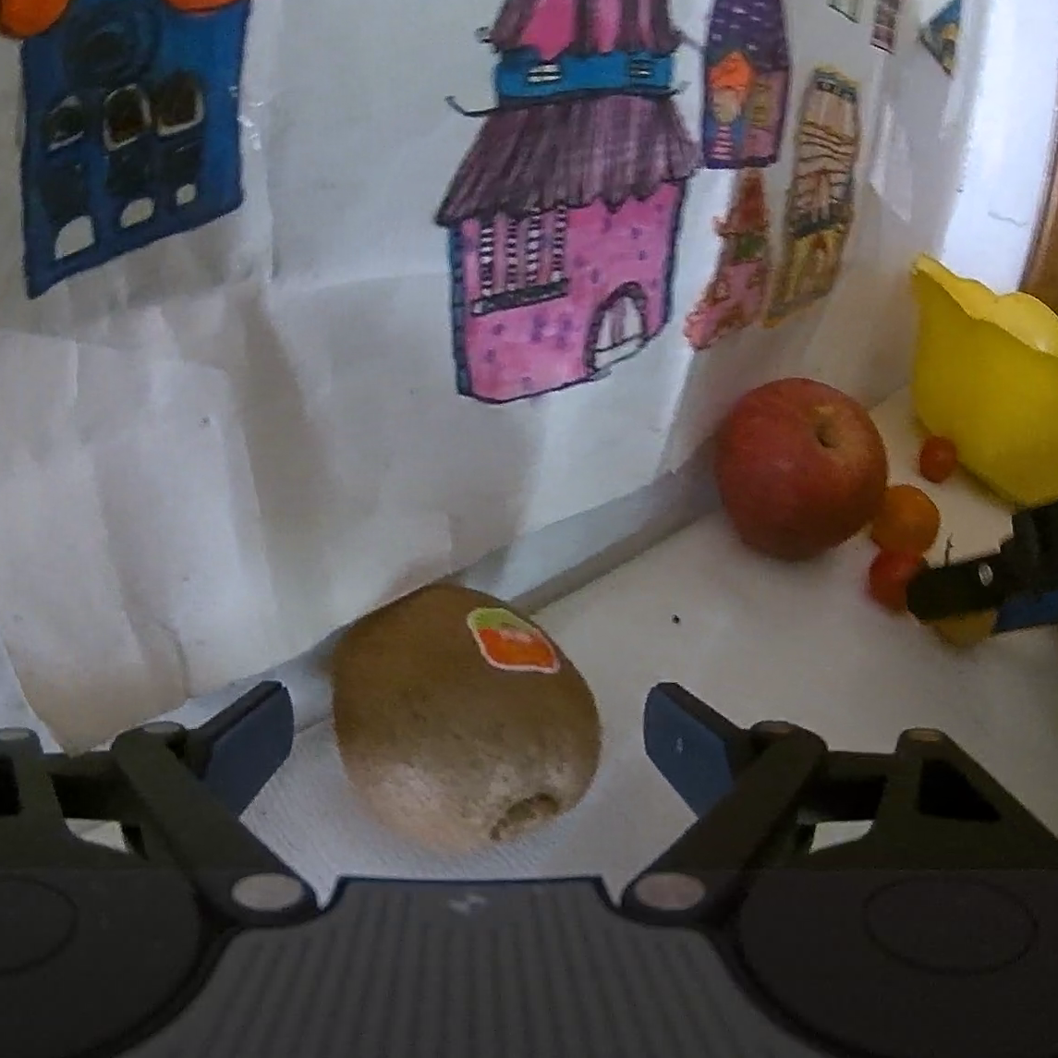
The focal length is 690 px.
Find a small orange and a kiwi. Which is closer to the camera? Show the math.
Small orange: at (906, 522), depth ≈ 24.4 cm
Kiwi: at (465, 726), depth ≈ 12.3 cm
Depths: 12.3 < 24.4
Closer: kiwi
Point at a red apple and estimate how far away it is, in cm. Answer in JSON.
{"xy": [798, 451], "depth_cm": 21.7}
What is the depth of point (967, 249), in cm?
39.0
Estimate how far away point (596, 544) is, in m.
0.212
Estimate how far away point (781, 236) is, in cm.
19.7
